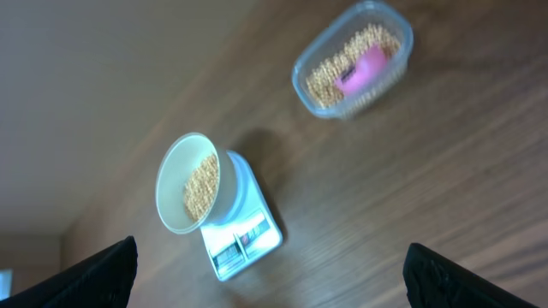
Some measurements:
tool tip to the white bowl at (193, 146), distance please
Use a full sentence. The white bowl at (193, 146) lies roughly 44.0 cm from the fingertips.
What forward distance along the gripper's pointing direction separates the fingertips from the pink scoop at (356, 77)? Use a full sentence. Looking down the gripper's axis, the fingertips are behind the pink scoop at (356, 77) by 28.9 cm.
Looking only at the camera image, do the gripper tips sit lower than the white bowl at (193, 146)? Yes.
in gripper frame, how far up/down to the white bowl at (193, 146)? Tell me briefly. It's 12.9 cm down.
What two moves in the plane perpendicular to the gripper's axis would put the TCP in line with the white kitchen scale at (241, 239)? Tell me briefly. Move the gripper 5.4 cm left and 25.8 cm down.
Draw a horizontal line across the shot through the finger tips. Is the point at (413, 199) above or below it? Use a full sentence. The point at (413, 199) appears above the finger tips in the shot.
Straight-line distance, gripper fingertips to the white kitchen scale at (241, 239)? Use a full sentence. The separation between the fingertips and the white kitchen scale at (241, 239) measures 39.8 cm.
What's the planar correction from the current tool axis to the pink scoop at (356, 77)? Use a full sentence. Relative to where the gripper currently aims, the pink scoop at (356, 77) lies 10.6 cm right and 1.3 cm up.
